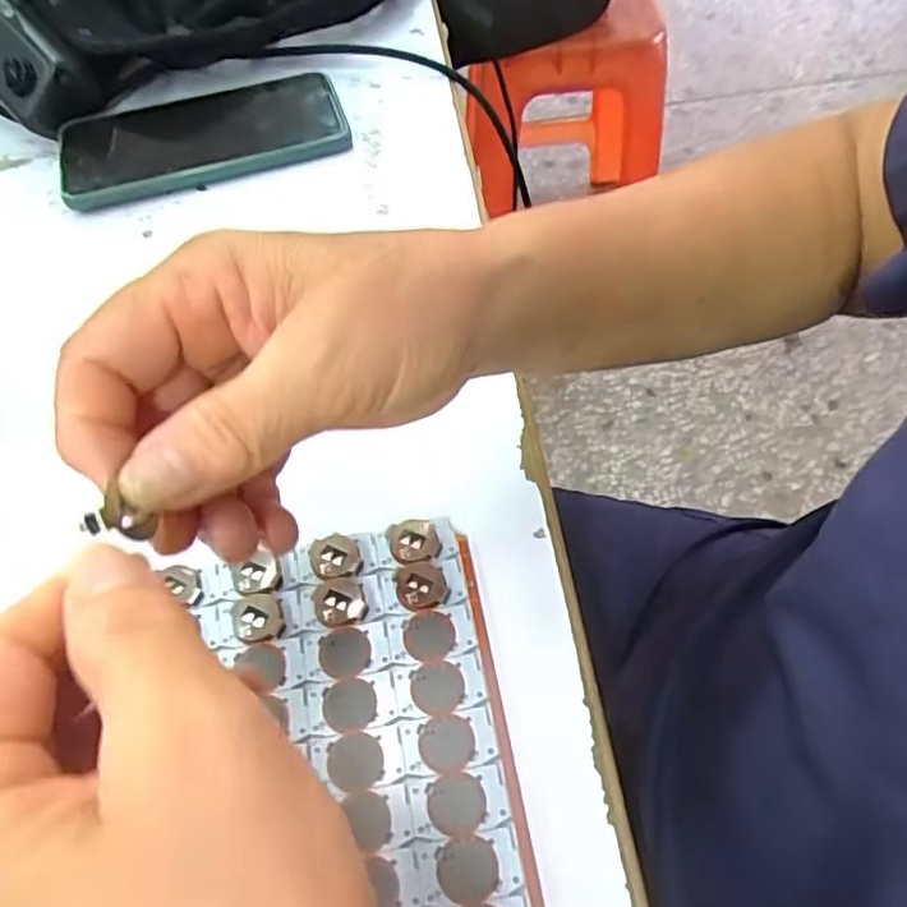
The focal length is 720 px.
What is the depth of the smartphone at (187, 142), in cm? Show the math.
Edges: (60, 172), (343, 109)
Real size parallel to the image plane ≈ 16.8 cm
Size in the image = sqrt((343 - 60)^2 + (172 - 109)^2) = 290 px
Depth = focal length * real size / size in the image = 720 * 16.8 / 290 = 41.7 cm
